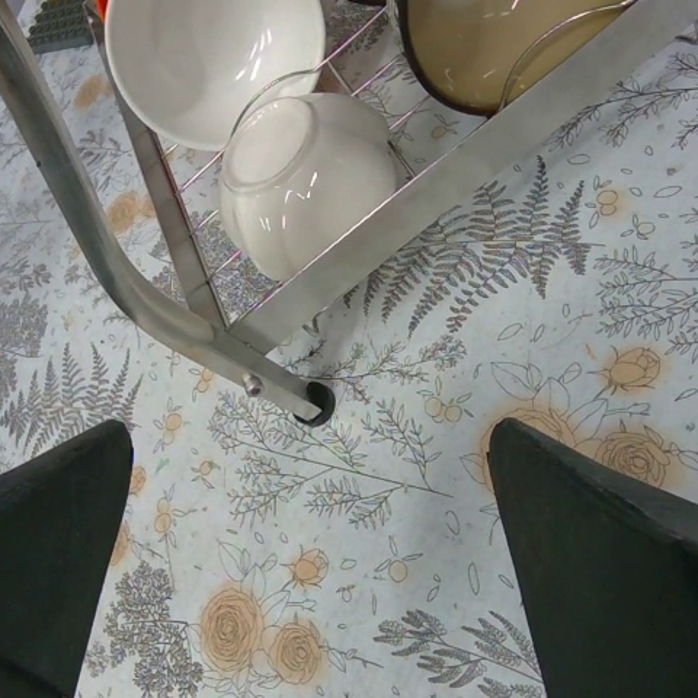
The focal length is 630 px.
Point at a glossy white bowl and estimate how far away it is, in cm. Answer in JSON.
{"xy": [309, 170], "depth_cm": 27.6}
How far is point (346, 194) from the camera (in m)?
0.278
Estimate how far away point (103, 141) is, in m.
0.549
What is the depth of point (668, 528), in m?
0.081
